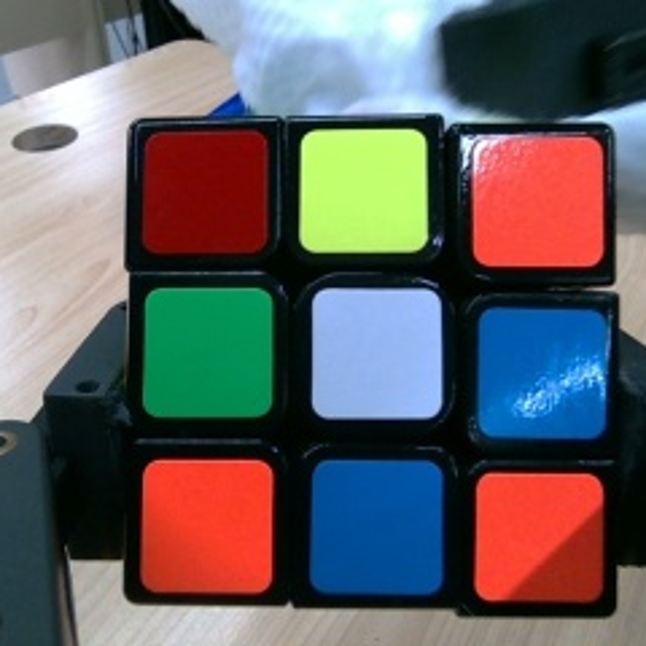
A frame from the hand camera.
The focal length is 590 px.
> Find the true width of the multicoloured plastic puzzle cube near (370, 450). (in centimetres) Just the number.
6.1
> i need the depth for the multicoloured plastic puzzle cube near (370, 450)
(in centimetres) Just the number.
7.4
